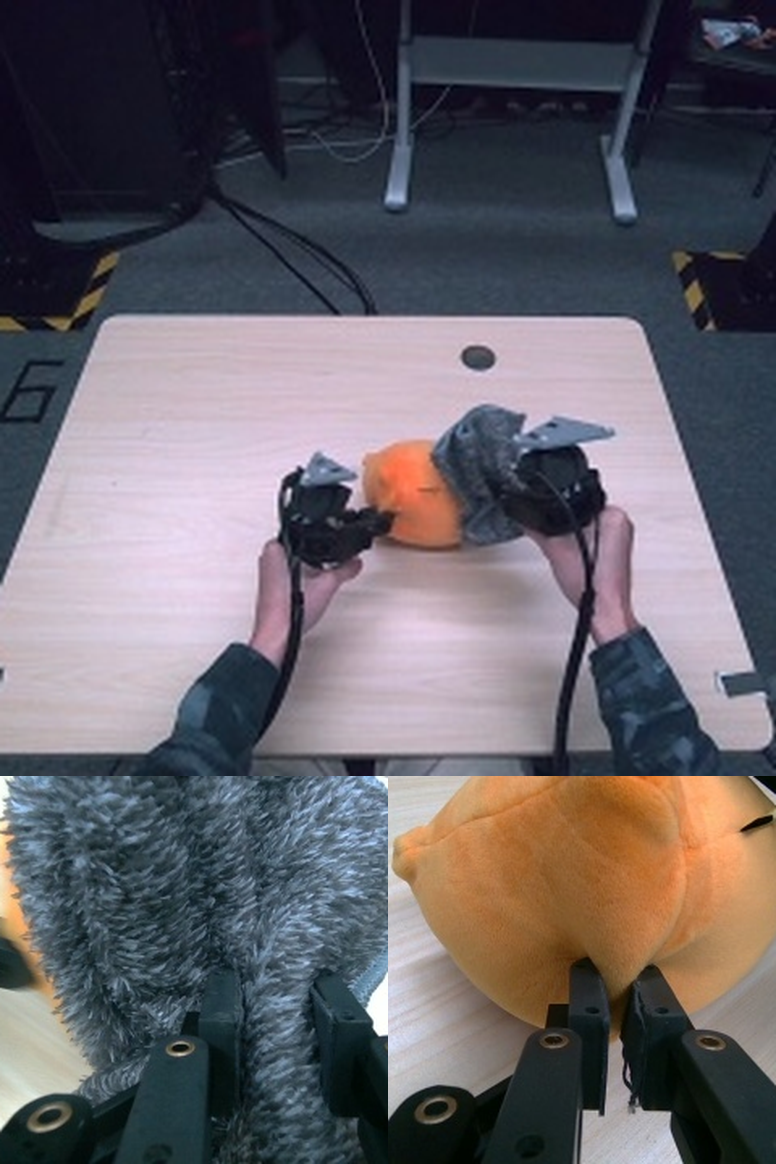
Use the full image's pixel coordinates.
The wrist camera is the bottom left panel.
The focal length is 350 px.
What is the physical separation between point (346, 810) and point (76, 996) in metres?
0.09

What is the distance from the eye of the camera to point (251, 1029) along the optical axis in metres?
0.09

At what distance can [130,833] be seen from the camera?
0.08 metres

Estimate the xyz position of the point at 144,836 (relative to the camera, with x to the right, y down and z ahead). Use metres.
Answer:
(-0.011, -0.031, 0.085)

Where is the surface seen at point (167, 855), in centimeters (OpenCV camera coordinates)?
(-0.6, -2.8, 8.7)

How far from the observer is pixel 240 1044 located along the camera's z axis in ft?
0.27

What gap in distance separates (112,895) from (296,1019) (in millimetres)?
55

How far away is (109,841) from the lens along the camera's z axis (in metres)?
0.09

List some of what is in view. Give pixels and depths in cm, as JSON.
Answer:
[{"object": "bunched grey cloth", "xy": [222, 880], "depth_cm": 9.4}]

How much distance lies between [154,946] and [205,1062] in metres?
0.04

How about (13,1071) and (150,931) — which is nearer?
(150,931)

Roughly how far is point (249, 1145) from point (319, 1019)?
35 mm

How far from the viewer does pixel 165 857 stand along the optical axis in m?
0.09

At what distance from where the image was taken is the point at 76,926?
3.74 inches

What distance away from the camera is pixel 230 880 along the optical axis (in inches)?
3.68

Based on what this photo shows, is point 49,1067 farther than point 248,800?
Yes

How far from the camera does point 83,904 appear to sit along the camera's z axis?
9.2 centimetres
